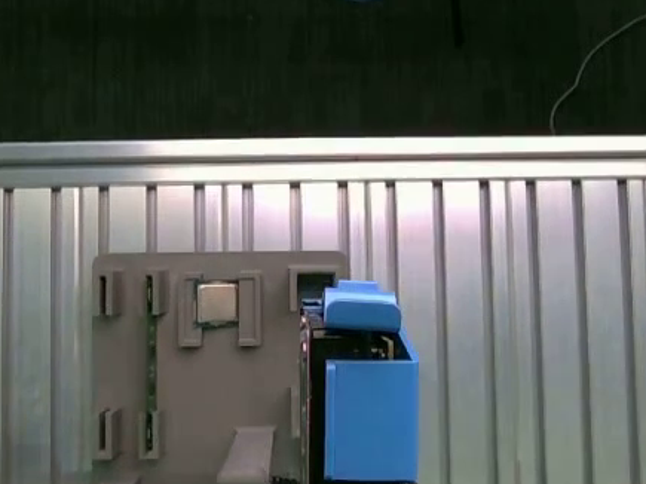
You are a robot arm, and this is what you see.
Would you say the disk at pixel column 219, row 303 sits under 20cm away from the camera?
Nope.

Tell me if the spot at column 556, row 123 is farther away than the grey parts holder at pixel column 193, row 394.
Yep.

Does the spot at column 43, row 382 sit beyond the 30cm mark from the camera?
Yep.

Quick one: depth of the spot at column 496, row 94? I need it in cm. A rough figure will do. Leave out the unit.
132

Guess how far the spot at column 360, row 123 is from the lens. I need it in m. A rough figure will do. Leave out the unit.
1.30

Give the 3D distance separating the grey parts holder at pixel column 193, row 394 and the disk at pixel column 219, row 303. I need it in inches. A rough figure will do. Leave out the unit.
3

